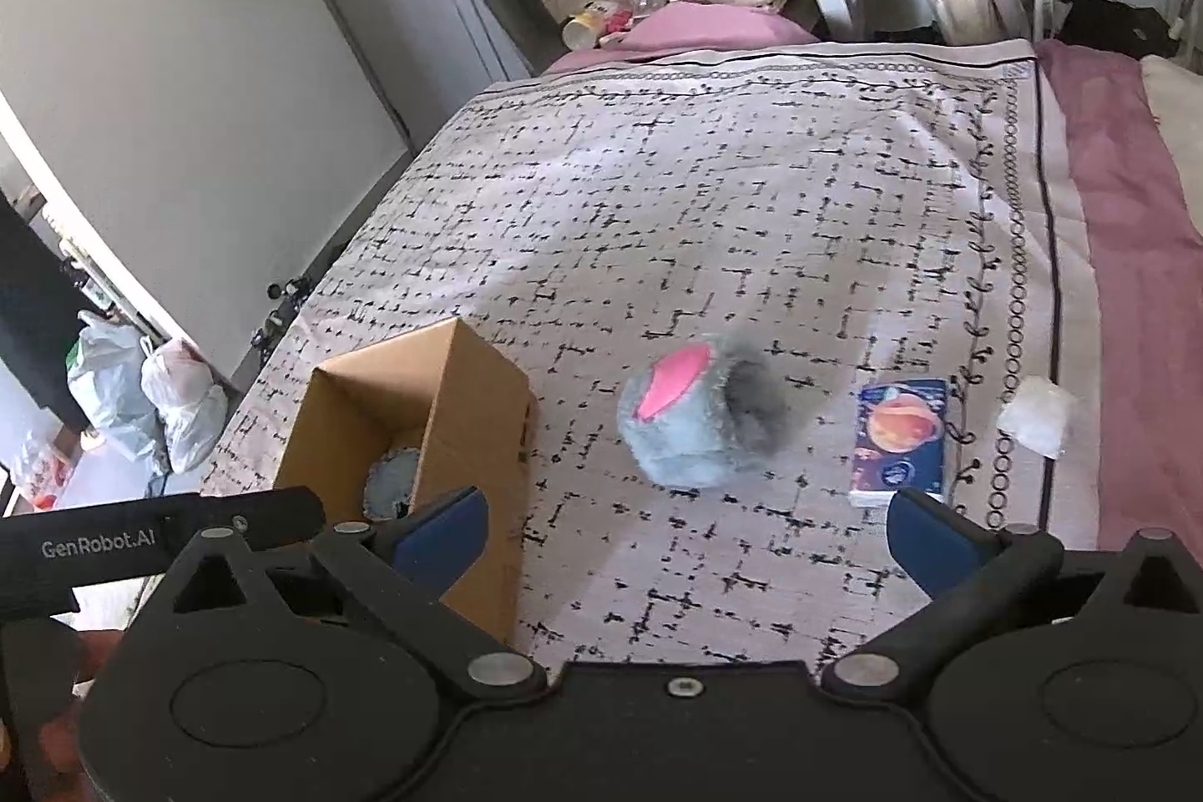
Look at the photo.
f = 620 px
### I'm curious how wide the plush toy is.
About 9.1 centimetres.

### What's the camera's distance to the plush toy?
About 30.6 centimetres.

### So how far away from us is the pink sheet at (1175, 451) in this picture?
About 26.0 centimetres.

